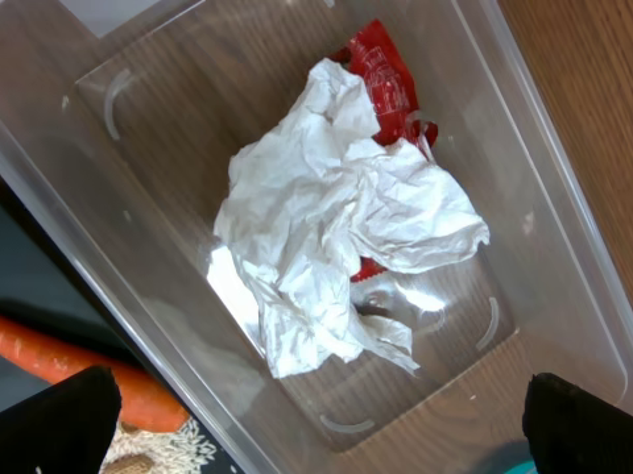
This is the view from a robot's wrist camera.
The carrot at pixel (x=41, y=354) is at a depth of 22.7 centimetres.
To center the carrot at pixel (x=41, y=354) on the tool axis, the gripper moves 15.1 centimetres to the left and 8.4 centimetres down.
